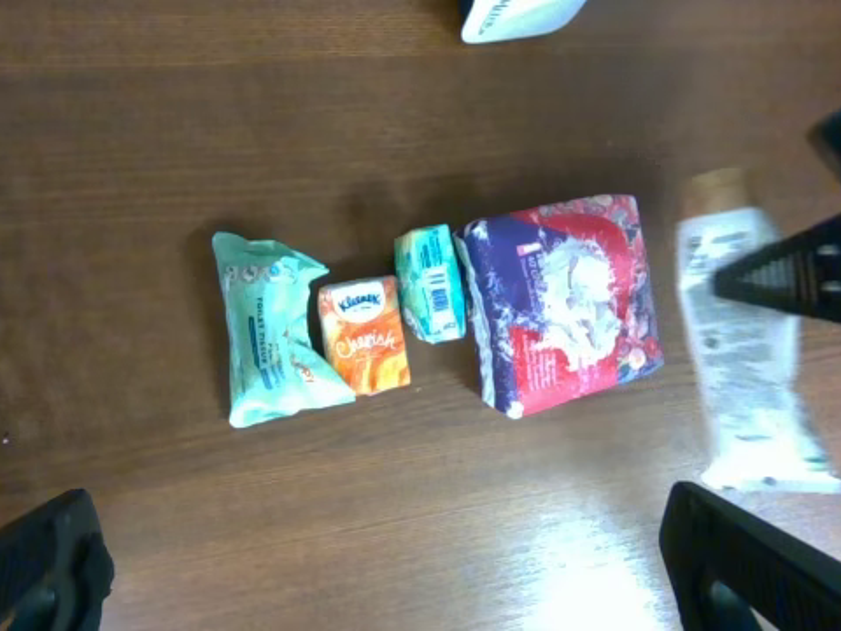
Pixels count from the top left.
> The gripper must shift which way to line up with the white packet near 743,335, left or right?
right
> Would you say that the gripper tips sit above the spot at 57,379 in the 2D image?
no
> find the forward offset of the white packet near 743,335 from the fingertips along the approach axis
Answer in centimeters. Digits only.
24.8
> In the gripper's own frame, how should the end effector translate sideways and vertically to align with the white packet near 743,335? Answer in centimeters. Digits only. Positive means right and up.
(22.8, -9.7)
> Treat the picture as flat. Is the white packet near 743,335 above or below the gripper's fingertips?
above
